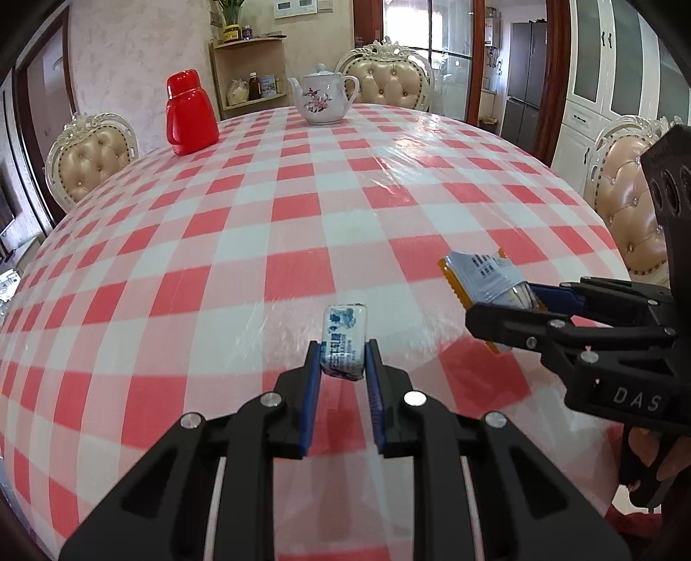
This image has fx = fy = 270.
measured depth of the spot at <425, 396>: 0.077 m
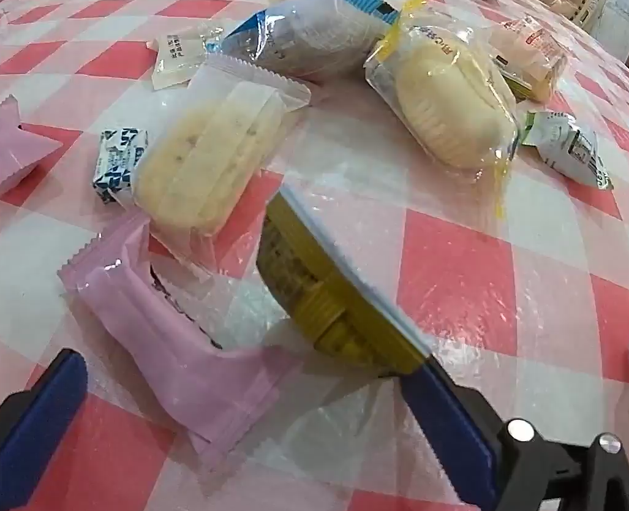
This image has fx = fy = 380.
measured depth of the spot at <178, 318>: 0.104 m
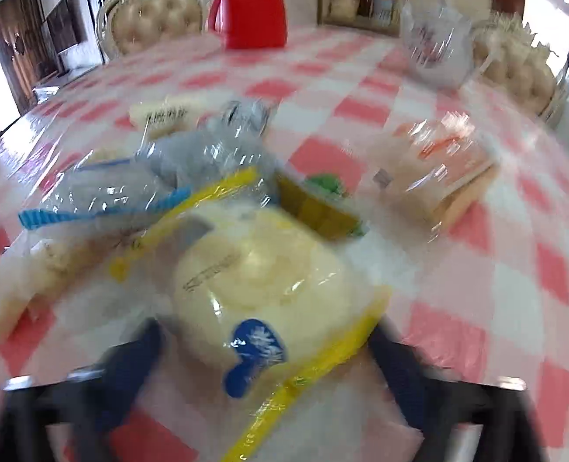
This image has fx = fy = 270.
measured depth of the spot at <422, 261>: 0.143 m
